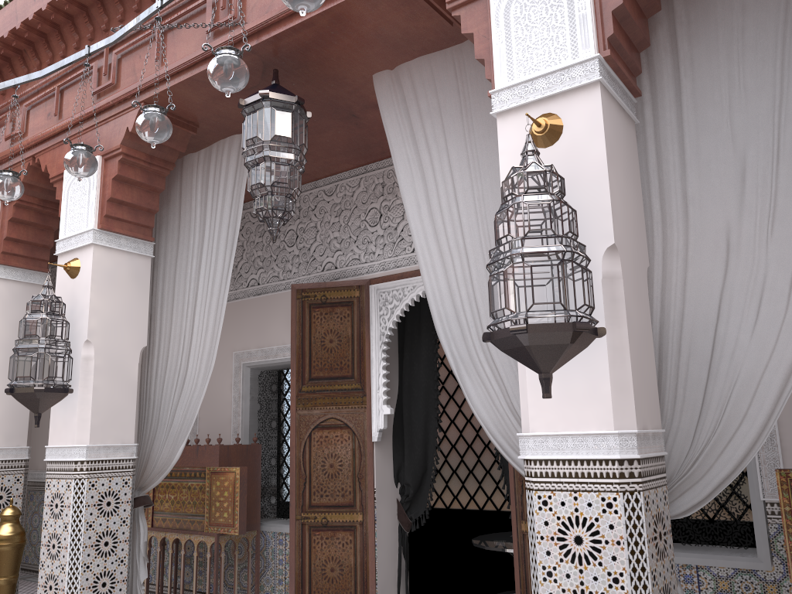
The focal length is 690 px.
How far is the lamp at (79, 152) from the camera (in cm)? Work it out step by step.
Edges: (88, 45), (92, 174)
Real size ≈ 33.0 cm
Size in pixels = √((92 - 88)² + (174 - 45)²) = 129 px
Distance = focal length · real size / size in pixels = 690 · 33.0 / 129 = 176.5 cm
